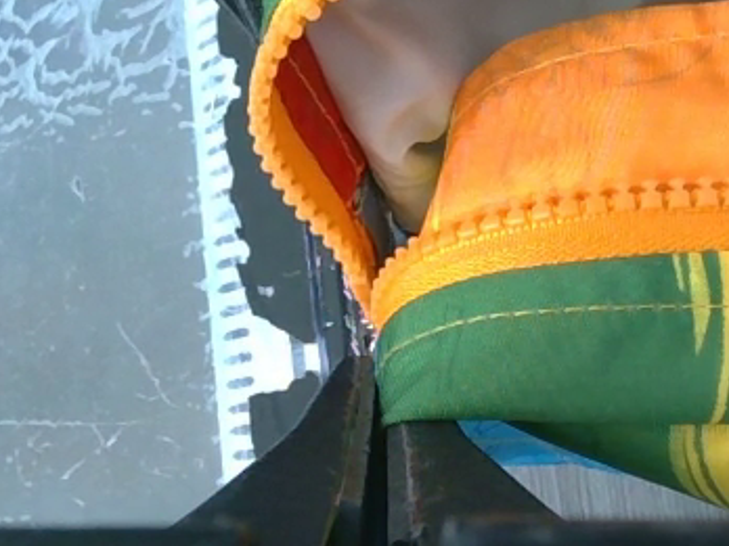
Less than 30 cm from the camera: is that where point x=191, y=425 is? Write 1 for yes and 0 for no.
0

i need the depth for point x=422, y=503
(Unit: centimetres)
Point x=422, y=503 sits about 8.6 cm away.

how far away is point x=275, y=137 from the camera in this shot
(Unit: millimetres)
Looks like 131 mm.

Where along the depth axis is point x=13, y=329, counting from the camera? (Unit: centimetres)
52.9 cm, roughly.

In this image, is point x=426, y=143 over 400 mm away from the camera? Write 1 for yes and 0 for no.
0

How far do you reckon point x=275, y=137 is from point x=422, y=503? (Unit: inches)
It comes to 2.5 in.

